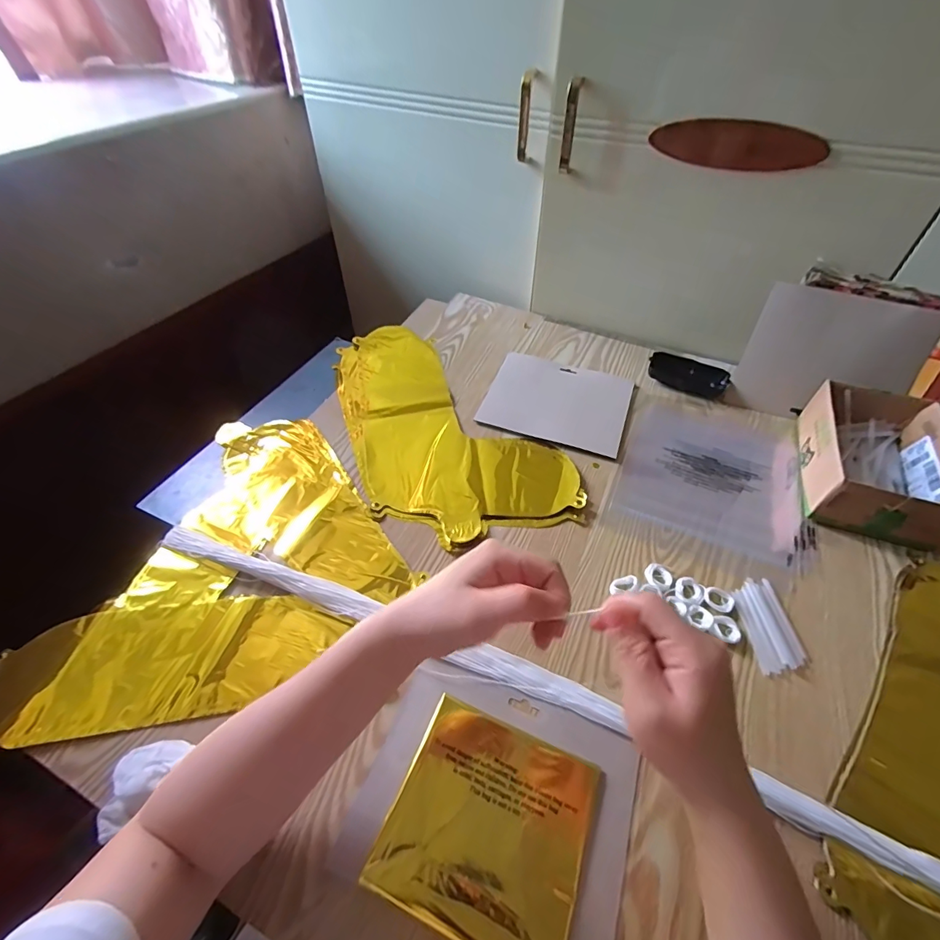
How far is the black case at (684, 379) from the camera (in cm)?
67.0
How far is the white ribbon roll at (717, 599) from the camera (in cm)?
44.6
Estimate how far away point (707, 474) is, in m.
0.564
